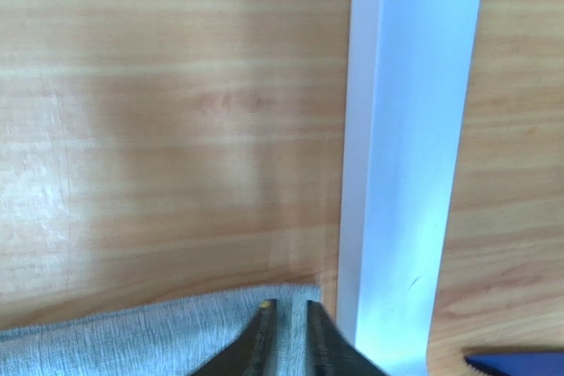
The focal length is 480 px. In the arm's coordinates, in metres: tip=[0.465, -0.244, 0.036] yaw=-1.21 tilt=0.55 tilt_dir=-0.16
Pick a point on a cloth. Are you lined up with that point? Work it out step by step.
Cloth: at (122, 352)
Spot straight below the gripper: (276, 287)
Gap right in the picture ≈ -0.052 m
Gap up in the picture ≈ -0.010 m
Picture right, in the arm's axes = (cos(yaw), sin(yaw)) = (cos(-1.21), sin(-1.21)) = (0.353, -0.936)
Picture up, in the arm's axes = (-sin(yaw), cos(yaw)) = (0.936, 0.353)
Move = gap right · picture right + gap up · picture up = -0.052 · (0.353, -0.936) + (-0.010) · (0.936, 0.353) = (-0.028, 0.045) m
New position = tip + move = (0.465, -0.244) + (-0.028, 0.045) = (0.437, -0.199) m
Distance to move = √((-0.028)² + 0.045²) = 0.053 m
Lined up (within 0.02 m)? 0.053 ≥ 0.02, so no
